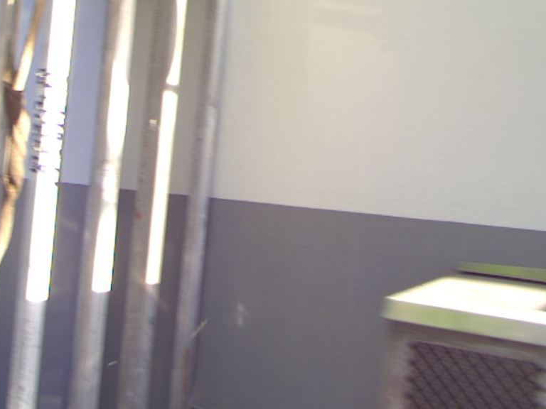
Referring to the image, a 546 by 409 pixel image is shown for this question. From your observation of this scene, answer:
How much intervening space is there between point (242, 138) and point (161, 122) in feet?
1.20

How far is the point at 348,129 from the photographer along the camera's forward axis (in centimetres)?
262

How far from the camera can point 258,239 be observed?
8.99ft

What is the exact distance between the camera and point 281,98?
2.75 meters

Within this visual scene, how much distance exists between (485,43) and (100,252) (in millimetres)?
1776

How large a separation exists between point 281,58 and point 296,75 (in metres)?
0.10

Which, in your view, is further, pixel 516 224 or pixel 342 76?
pixel 342 76

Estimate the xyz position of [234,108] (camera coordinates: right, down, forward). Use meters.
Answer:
(-0.16, -0.38, 2.85)

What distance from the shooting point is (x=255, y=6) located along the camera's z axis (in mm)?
2838

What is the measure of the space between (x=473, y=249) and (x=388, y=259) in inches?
12.0

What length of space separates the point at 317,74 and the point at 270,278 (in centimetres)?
77

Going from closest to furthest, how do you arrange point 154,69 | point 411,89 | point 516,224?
point 516,224 < point 411,89 < point 154,69

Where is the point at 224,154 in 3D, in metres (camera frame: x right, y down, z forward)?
(-0.20, -0.20, 2.86)

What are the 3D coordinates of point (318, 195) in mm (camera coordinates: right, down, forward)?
(171, -31, 2653)

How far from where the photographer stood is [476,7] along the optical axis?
2428mm

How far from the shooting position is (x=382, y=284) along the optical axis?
2.52 meters

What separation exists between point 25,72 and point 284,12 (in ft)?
3.31

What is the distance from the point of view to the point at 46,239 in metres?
2.76

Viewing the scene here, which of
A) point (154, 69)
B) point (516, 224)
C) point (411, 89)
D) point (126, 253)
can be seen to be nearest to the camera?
point (516, 224)

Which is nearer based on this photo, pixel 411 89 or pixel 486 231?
pixel 486 231

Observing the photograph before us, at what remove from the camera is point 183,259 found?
2910mm

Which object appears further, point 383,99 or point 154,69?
point 154,69

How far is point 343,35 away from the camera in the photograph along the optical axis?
265 cm
